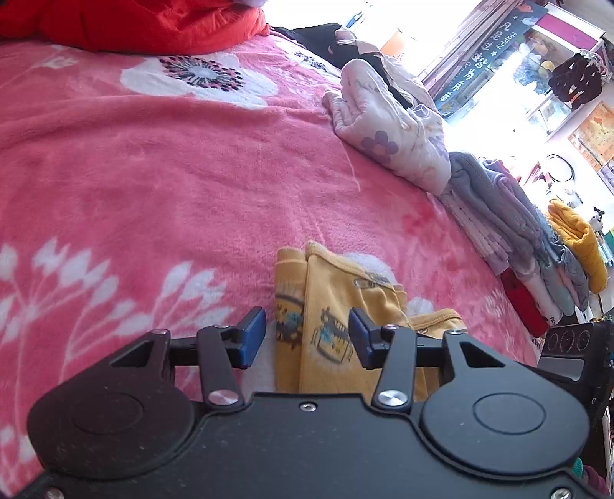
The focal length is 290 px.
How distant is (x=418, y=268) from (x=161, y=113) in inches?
11.19

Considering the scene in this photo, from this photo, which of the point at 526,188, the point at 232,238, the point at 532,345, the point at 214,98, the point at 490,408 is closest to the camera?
the point at 490,408

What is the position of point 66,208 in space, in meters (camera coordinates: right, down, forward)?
(-0.133, -0.022, 0.113)

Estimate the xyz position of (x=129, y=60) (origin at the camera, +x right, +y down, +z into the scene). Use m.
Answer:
(-0.195, -0.203, 0.214)

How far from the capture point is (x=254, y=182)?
216mm

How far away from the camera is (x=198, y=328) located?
0.133 meters

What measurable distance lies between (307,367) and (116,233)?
12.5cm

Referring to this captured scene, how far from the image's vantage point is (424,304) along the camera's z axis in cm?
26.2

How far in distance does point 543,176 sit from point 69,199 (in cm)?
192.1

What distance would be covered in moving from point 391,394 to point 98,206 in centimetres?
16.4

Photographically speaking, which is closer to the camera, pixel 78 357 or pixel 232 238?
pixel 78 357

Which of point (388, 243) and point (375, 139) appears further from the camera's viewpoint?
point (375, 139)

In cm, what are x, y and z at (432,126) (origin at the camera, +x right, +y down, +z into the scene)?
(21.1, -20.7, 42.4)

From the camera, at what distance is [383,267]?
0.251m

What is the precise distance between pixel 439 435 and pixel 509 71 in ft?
7.395

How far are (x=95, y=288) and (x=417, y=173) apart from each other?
405 millimetres

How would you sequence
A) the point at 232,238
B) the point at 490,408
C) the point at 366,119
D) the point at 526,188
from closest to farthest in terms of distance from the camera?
the point at 490,408 → the point at 232,238 → the point at 366,119 → the point at 526,188

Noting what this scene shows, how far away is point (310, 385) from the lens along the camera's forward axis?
137 millimetres

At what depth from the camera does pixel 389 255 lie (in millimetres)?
268

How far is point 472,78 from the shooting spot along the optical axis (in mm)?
1544

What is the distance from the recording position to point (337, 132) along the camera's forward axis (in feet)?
1.178

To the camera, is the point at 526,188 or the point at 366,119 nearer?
the point at 366,119

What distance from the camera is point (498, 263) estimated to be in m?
0.450
